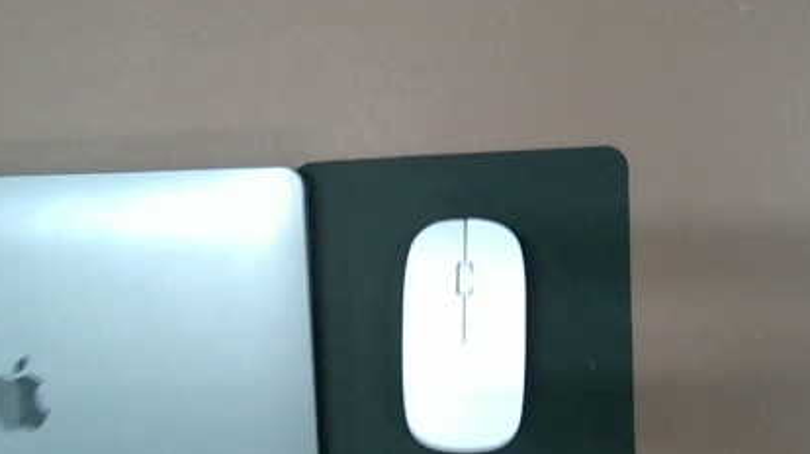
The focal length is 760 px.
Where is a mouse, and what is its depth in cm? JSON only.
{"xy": [464, 284], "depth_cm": 36.2}
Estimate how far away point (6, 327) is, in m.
0.374
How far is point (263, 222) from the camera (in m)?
0.362
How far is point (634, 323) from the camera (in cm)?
37.6
